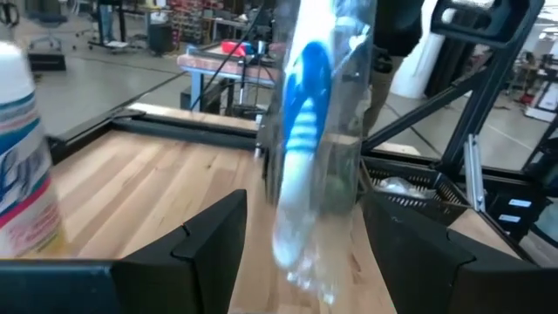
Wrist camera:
**Question:** In the gripper's frame of reference, is the toothbrush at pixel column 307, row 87 up or down from the jaws' axis, and how much?
**Answer:** Just 4.6 centimetres up.

**Question:** Camera-to-toothbrush range?
**Answer:** 8.7 centimetres.

